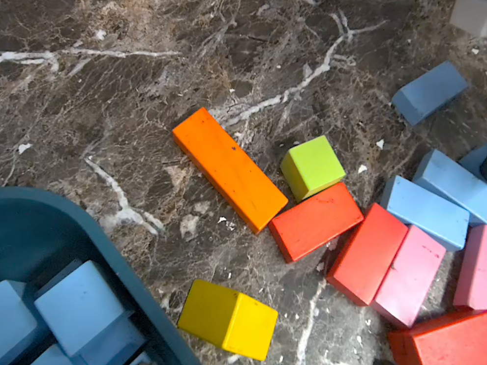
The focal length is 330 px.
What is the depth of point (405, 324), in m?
0.211
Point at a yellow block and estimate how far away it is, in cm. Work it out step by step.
Pixel: (223, 315)
Edge pixels: (185, 304), (272, 335)
Size in pixels = sqrt((272 - 185)**2 + (335 - 304)**2) = 92 px
Real size ~ 5.7 cm
Distance = focal length * real size / size in pixels = 330 * 5.7 / 92 = 20.4 cm
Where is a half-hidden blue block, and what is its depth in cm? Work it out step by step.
Pixel: (419, 207)
Edge pixels: (384, 189), (466, 234)
Size in pixels = sqrt((466 - 384)**2 + (234 - 189)**2) = 94 px
Real size ~ 6.5 cm
Distance = focal length * real size / size in pixels = 330 * 6.5 / 94 = 22.8 cm
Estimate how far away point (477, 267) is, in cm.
23.0
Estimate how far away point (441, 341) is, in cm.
19.7
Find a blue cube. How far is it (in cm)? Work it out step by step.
Pixel: (436, 88)
Edge pixels: (418, 77), (440, 106)
Size in pixels = sqrt((440 - 418)**2 + (106 - 77)**2) = 36 px
Real size ~ 2.9 cm
Distance = focal length * real size / size in pixels = 330 * 2.9 / 36 = 26.6 cm
